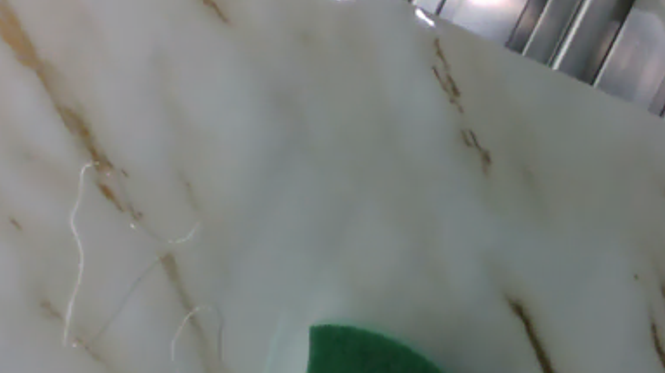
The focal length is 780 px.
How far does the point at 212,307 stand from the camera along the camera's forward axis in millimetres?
397

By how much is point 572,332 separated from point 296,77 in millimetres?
190

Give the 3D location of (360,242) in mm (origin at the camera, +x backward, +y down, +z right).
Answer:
(-395, 28, 14)

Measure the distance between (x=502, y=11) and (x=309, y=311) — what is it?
182mm

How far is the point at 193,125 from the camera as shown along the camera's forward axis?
0.401 meters

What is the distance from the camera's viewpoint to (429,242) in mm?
394

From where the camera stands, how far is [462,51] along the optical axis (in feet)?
1.300

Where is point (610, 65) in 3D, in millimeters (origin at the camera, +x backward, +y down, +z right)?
(-394, -62, 142)

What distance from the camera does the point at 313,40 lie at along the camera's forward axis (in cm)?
40.0

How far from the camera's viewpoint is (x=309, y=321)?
395mm

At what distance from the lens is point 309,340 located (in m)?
0.366

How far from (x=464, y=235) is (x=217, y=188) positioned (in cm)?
12.7

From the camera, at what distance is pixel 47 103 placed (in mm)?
405

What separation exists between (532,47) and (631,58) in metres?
0.051

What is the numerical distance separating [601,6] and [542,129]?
71mm

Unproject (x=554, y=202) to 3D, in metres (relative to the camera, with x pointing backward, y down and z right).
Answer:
(-0.391, 0.008, 0.113)

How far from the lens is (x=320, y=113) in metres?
0.398

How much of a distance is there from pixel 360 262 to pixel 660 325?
0.509ft
